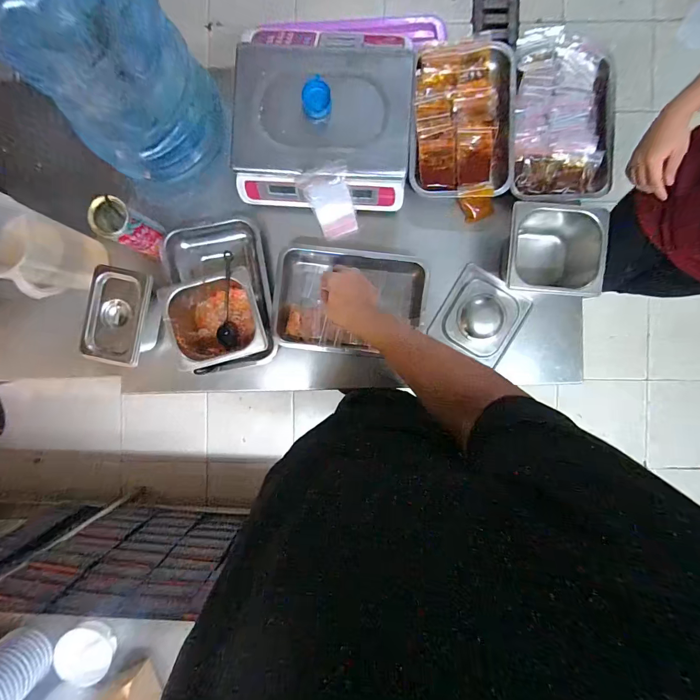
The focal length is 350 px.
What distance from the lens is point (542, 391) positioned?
56.76 inches

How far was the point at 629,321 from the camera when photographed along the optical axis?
1584mm

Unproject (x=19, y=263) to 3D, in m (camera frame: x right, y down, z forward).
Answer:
(-0.574, -0.149, 0.608)

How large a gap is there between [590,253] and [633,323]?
1207 mm

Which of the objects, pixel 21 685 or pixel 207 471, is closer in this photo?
pixel 21 685

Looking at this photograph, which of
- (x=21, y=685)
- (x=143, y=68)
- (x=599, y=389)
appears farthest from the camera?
(x=599, y=389)

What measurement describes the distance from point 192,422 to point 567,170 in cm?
161.9

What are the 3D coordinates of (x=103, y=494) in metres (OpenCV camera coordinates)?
(-1.112, 0.652, 1.578)

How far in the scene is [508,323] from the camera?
73.8cm

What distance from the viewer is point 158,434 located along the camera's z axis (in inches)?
64.17

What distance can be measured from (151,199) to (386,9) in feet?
5.022

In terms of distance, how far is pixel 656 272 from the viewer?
1.001m

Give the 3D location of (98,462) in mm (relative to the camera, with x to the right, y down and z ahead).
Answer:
(-1156, 515, 1608)

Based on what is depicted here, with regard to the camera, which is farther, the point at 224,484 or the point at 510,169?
the point at 224,484

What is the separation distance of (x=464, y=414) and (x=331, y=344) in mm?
327

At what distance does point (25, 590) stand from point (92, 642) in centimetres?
44.8

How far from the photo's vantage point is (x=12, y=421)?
149.9 centimetres

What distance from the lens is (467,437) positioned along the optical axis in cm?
42.9

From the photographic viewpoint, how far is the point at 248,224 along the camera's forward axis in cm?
69.8

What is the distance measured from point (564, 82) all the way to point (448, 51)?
238mm

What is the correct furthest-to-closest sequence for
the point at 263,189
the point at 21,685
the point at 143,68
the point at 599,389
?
the point at 599,389 > the point at 21,685 > the point at 263,189 > the point at 143,68

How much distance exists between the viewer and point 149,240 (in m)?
0.684
